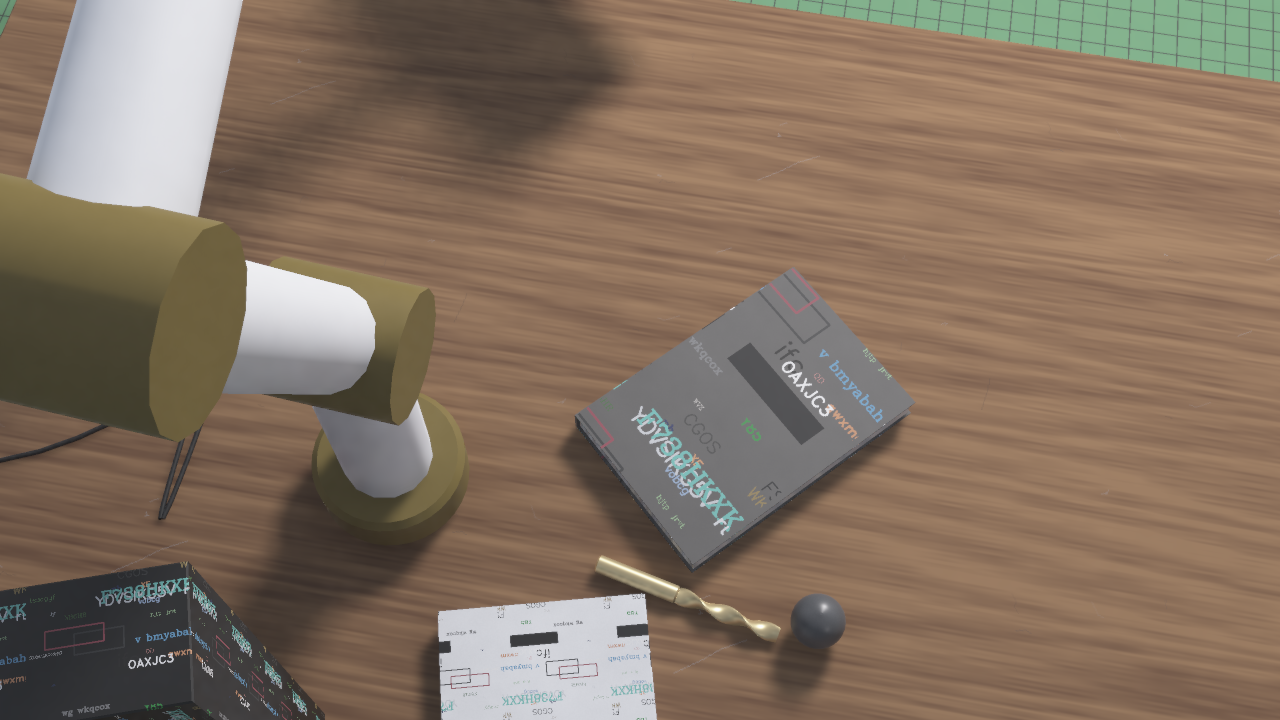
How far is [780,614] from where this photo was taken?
0.896 m

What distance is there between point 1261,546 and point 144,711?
671 mm

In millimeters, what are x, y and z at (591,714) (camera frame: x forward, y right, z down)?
(854, -28, 204)

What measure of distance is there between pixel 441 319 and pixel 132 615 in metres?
0.418

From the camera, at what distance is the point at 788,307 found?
3.163 feet

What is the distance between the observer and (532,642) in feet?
2.858

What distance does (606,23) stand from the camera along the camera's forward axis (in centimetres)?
108.1

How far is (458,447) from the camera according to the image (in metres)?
0.903

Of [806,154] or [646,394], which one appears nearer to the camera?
[646,394]

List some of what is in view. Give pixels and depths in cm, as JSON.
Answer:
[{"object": "ball", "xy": [818, 621], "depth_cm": 86.2}]

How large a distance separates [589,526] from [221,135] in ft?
1.272

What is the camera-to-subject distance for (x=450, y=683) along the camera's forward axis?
861 mm

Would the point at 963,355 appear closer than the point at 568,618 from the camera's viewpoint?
No

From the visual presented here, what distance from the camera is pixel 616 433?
926 mm

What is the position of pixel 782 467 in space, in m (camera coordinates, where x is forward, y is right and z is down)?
(0.917, 0.088, 0.066)

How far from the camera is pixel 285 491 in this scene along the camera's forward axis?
3.040 feet

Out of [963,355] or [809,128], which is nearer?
[963,355]

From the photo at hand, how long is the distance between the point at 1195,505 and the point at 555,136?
1.605ft
